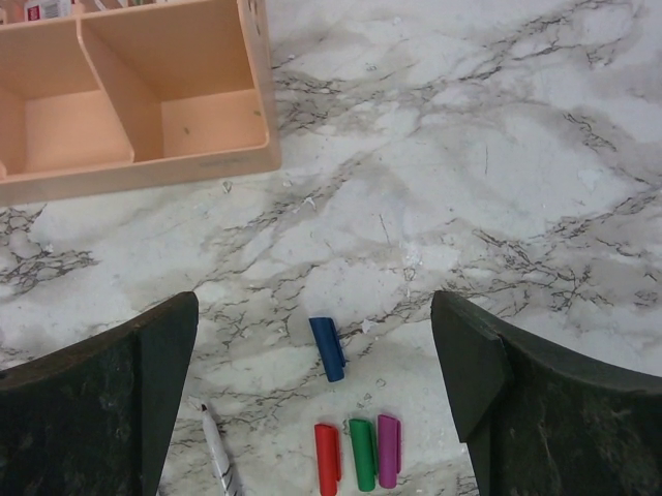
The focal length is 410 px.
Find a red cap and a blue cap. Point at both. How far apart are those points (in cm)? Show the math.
Red cap: at (327, 436), depth ≈ 24.9 cm
Blue cap: at (323, 326), depth ≈ 25.5 cm
Difference in the image plane ≈ 6.7 cm
Depth difference = 25.5 - 24.9 = 0.6 cm
Straight-line distance = sqrt(difference in the image plane^2 + depth difference^2) = sqrt(6.7^2 + 0.6^2) = 6.7 cm
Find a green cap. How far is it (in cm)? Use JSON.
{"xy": [362, 429], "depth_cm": 24.7}
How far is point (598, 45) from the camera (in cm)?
28.0
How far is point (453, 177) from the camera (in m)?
0.273
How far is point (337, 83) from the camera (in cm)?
28.5
